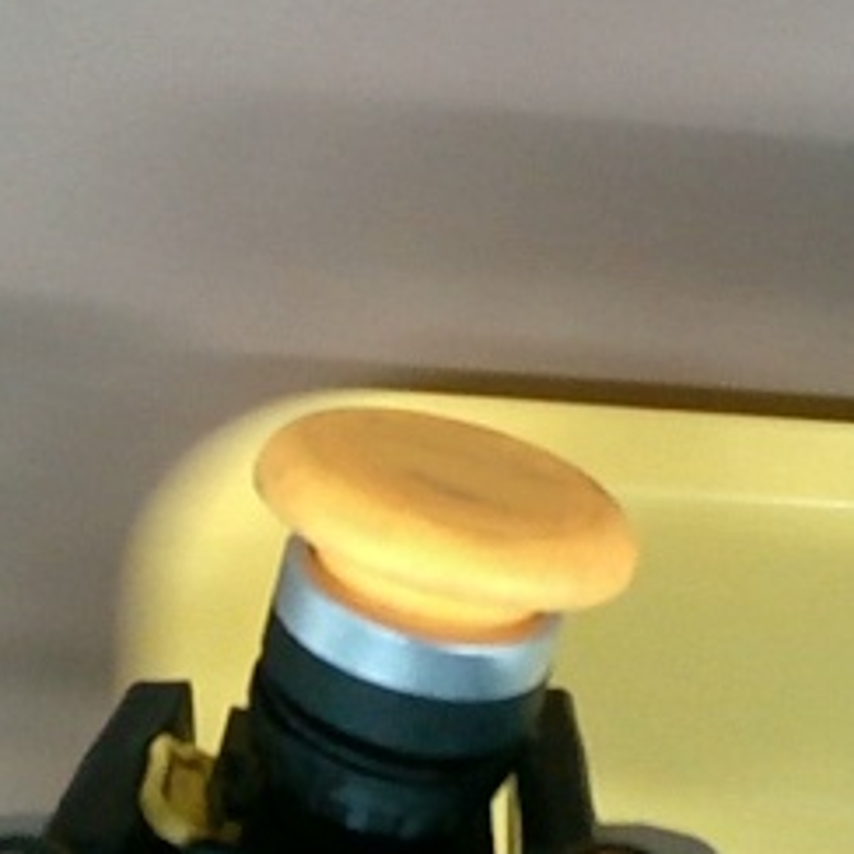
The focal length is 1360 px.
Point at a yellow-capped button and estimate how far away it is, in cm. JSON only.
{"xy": [439, 526], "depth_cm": 12.9}
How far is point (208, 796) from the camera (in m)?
0.137
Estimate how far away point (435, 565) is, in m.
0.126
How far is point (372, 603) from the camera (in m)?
0.130
